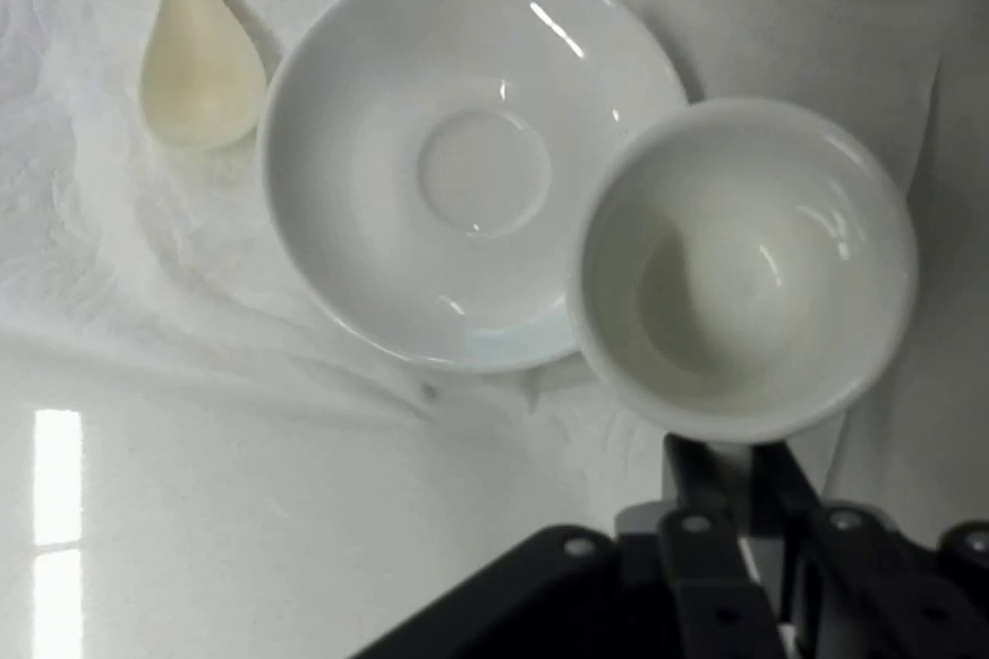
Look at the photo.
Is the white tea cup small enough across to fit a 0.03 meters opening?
No
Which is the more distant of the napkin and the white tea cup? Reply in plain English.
The napkin, by depth.
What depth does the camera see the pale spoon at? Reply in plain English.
It's 0.237 meters away.
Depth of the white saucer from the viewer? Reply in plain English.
0.236 meters from the camera.
